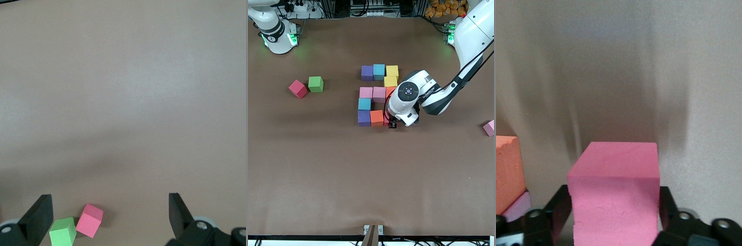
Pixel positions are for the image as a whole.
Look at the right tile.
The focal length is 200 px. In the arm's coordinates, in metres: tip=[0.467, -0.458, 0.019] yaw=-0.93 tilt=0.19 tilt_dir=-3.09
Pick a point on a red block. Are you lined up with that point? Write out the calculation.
Red block: pixel (615, 197)
Where the gripper would land: (615, 200)
Gap right in the image: about 0.007 m
Gap up in the image: about 0.026 m
Image right, in the arm's axes = (cos(yaw), sin(yaw)) = (cos(-0.93), sin(-0.93)) = (0.598, -0.802)
Image up, in the arm's axes = (-sin(yaw), cos(yaw)) = (0.802, 0.598)
Move = gap right * image right + gap up * image up = 0.007 * (0.598, -0.802) + 0.026 * (0.802, 0.598) = (0.025, 0.010) m
Target = tip + move = (0.467, -0.458) + (0.025, 0.010) = (0.492, -0.448) m
Distance to move = sqrt(0.025^2 + 0.010^2) = 0.027 m
Lined up (within 0.02 m)? 0.027 >= 0.02, so no
